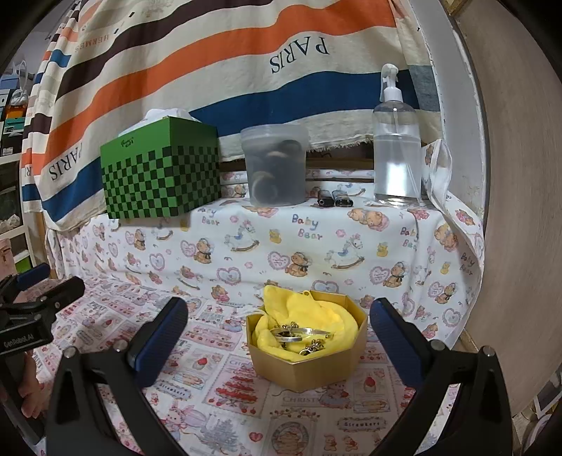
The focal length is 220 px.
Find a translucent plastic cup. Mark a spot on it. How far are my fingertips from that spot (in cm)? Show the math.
Where the fingertips would meet: pixel (281, 296), depth ~ 12.9 cm
Translucent plastic cup: pixel (274, 149), depth ~ 24.9 cm
Ahead = object depth - fingertip depth = 24.9 - 12.9 = 12.0 cm
Right of the fingertips ~ -0.8 cm
Down from the fingertips ~ -14.4 cm
Total distance = sqrt(ahead**2 + right**2 + down**2) = sqrt(12.0**2 + (-0.8)**2 + (-14.4)**2) = 18.8 cm
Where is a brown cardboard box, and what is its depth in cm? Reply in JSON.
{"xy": [301, 376], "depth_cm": 15.0}
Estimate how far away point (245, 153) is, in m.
0.267
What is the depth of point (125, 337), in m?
0.211
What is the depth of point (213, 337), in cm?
23.6
